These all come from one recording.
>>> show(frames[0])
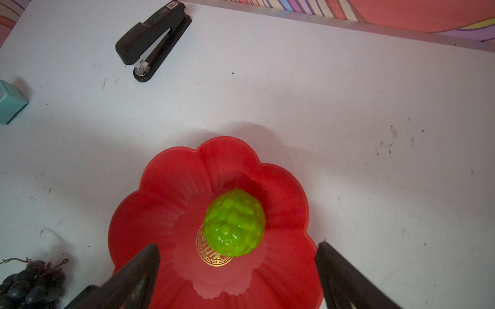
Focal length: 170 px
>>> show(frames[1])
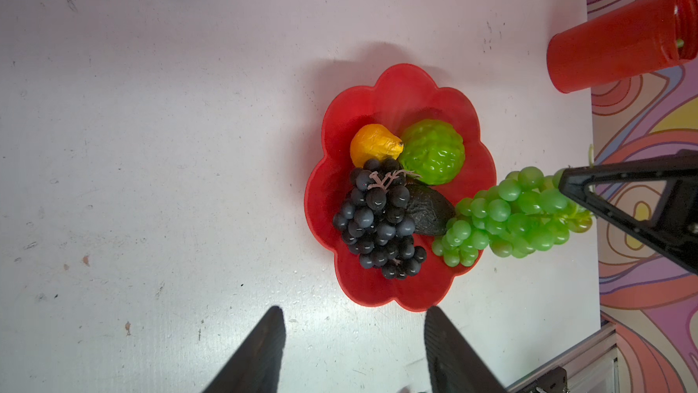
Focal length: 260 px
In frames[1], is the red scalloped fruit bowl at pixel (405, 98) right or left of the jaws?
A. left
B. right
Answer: B
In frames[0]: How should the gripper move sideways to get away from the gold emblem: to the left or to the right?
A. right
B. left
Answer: A
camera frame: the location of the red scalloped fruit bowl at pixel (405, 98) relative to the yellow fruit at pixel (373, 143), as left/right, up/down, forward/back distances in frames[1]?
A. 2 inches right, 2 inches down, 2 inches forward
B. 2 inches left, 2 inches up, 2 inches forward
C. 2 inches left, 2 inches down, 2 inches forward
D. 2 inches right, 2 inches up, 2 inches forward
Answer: D
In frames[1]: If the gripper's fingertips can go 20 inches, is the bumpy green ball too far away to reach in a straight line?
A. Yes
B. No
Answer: B
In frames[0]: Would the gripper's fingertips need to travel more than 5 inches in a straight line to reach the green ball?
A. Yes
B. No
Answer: B
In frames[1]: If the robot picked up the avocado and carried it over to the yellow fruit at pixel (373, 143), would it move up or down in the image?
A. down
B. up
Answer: B
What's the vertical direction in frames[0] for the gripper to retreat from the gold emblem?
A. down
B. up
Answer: B
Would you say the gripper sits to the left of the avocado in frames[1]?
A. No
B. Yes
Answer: B
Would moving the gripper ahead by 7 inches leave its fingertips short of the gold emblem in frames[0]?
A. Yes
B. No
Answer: B
